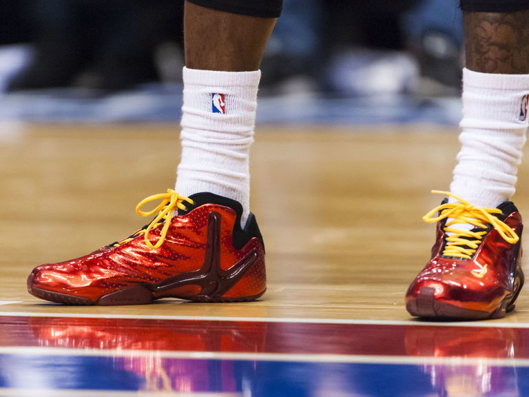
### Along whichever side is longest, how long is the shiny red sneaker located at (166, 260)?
1.1 feet

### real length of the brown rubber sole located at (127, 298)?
1.0 feet

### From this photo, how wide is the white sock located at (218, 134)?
0.3 feet

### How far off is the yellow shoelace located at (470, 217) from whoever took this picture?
6.6 feet

